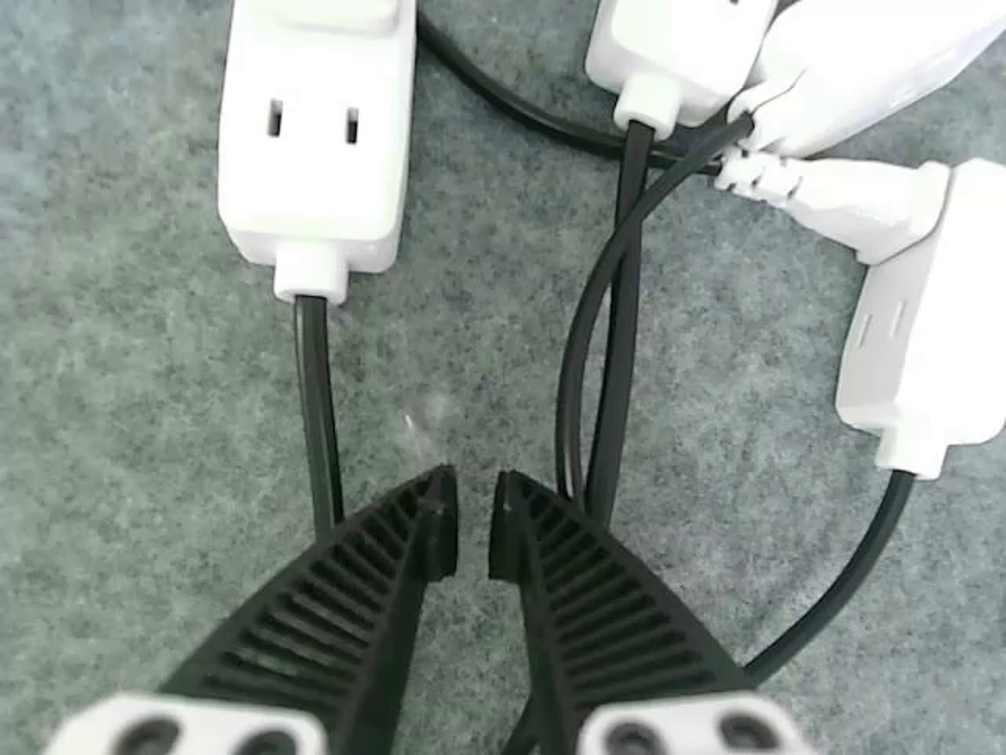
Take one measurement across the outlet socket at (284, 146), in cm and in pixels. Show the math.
Real size ≈ 3.0 cm
Edges: (219, 142), (407, 154)
Size in the image = sqrt((407 - 219)^2 + (154 - 142)^2) = 188 px
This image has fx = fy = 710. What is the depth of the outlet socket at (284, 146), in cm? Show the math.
Depth = focal length * real size / size in the image = 710 * 3.0 / 188 = 11.3 cm
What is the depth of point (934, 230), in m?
0.135
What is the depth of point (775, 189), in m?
0.141
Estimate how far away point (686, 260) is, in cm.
14.7
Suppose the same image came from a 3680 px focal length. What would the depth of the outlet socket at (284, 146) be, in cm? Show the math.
Depth = focal length * real size / size in the image = 3680 * 3.0 / 188 = 58.7 cm
